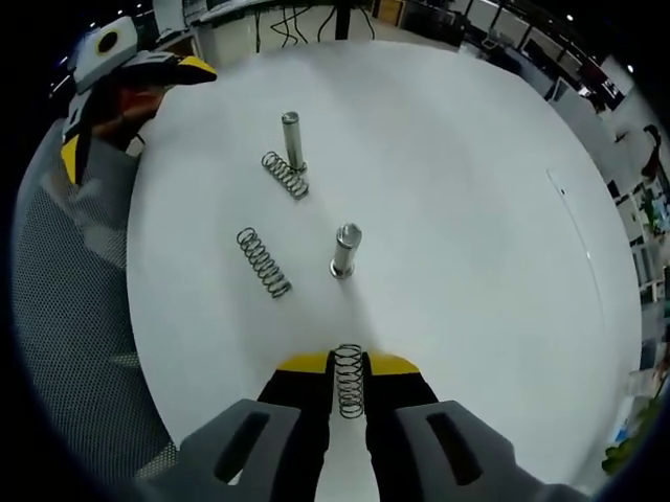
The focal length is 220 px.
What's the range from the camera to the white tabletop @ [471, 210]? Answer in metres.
0.183 metres.
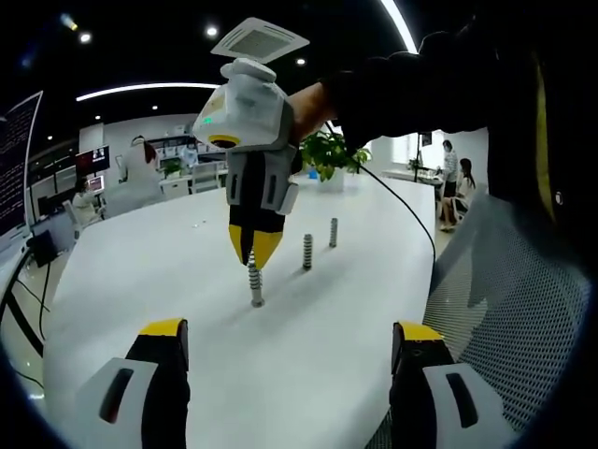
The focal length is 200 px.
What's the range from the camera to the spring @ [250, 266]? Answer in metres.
0.221 metres.
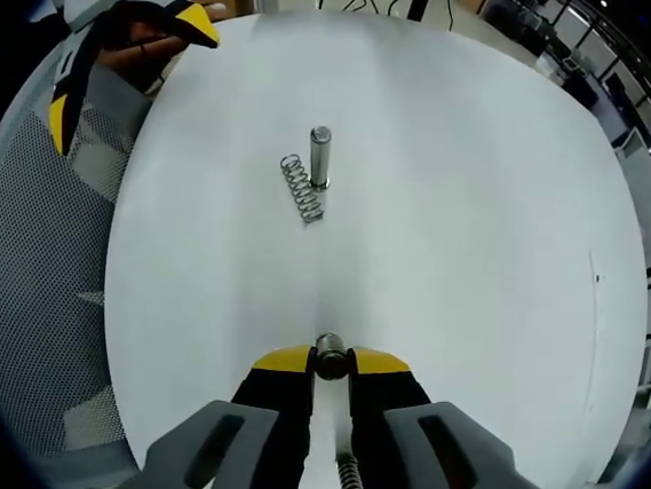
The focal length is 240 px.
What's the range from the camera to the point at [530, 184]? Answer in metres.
0.198 metres.
